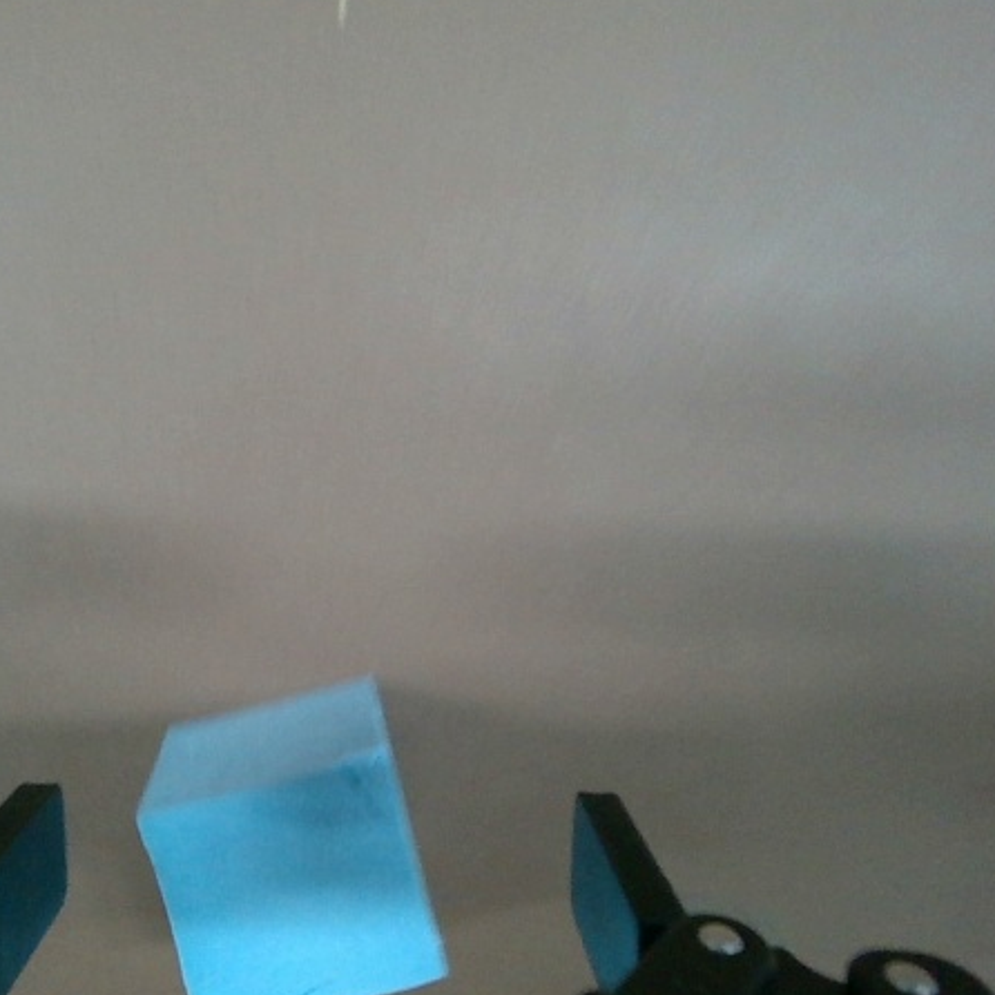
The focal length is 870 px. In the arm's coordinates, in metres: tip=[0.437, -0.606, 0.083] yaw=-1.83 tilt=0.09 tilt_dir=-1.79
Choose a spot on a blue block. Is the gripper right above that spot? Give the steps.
Blue block: pixel (291, 864)
Going straight down, the gripper lands at: (318, 800)
Gap right in the picture ~ -0.007 m
Gap up in the picture ~ -0.013 m
Picture right, in the arm's axes = (cos(yaw), sin(yaw)) = (cos(-1.83), sin(-1.83)) = (-0.256, -0.967)
Picture up, in the arm's axes = (-sin(yaw), cos(yaw)) = (0.967, -0.256)
Move = gap right * picture right + gap up * picture up = -0.007 * (-0.256, -0.967) + (-0.013) * (0.967, -0.256) = (-0.011, 0.010) m
Goal = tip + move = (0.437, -0.606) + (-0.011, 0.010) = (0.426, -0.596) m
Distance to move = sqrt((-0.011)**2 + 0.010**2) = 0.015 m
Lined up (within 0.02 m)? 0.015 < 0.02, so yes
